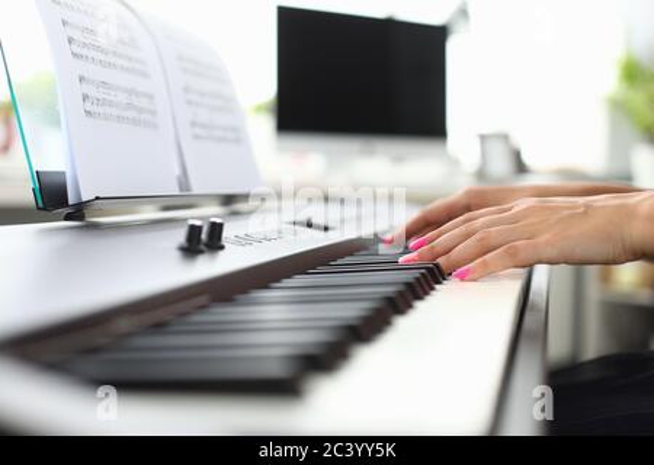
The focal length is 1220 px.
Which is further into the scene, the computer monitor or the page of sheet music at (205, 115)?
Answer:
computer monitor
Report the depth value at point (307, 48). Use meters.
Answer:
3.03
I need to know: is point (109, 169) over 0.92 m from the camera? Answer yes or no.
Answer:
yes
